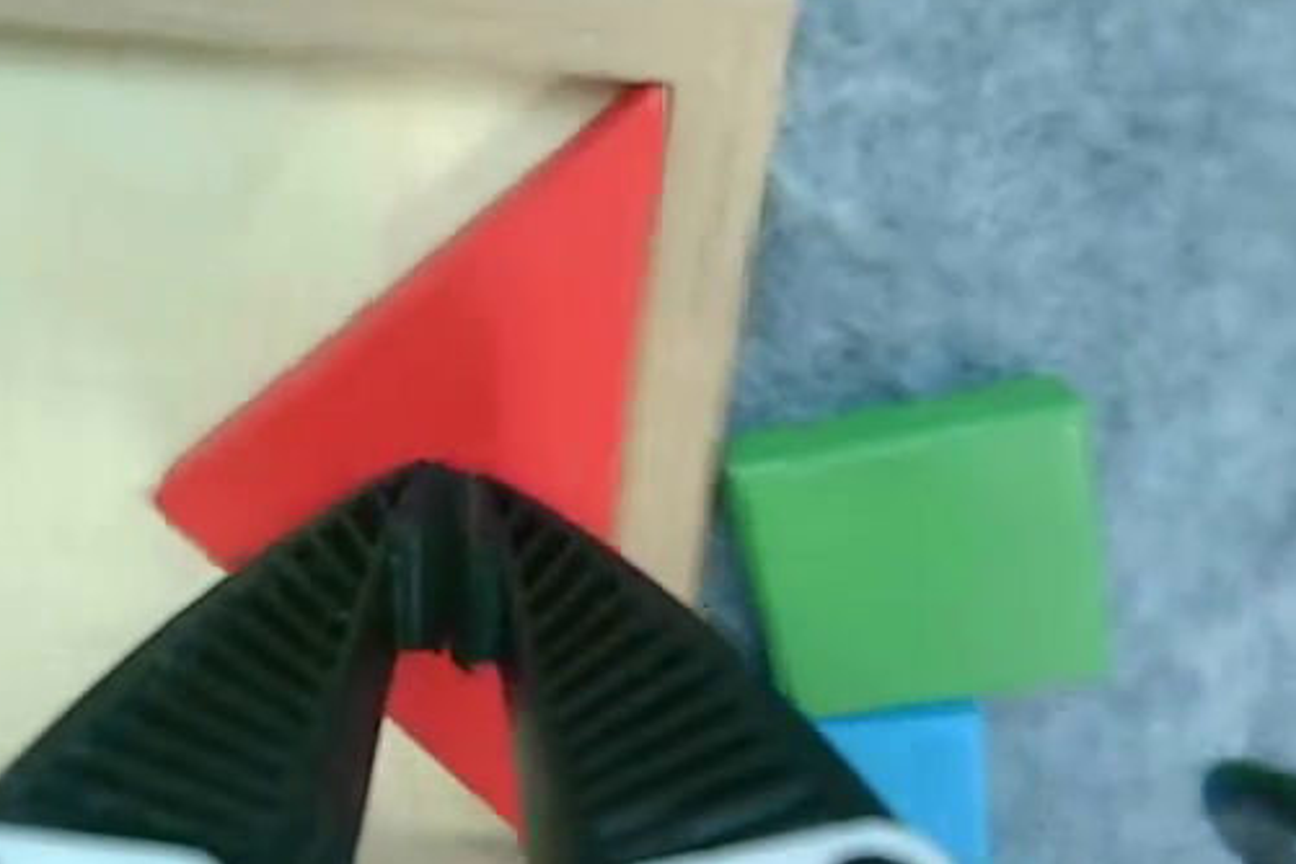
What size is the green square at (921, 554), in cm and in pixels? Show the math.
Physical size ~ 3.5 cm
Endpoints: (755, 588), (1095, 520)
Size in the image = sqrt((1095 - 755)**2 + (588 - 520)**2) = 347 px
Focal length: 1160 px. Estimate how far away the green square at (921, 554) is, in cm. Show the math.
Distance from the camera = focal length * physical size / size in the image = 1160 * 3.5 / 347 = 11.7 cm
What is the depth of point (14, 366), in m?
0.123
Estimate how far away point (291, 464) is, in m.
0.120
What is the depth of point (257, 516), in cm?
12.3
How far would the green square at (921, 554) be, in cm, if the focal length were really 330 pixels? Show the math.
Distance from the camera = focal length * physical size / size in the image = 330 * 3.5 / 347 = 3.3 cm
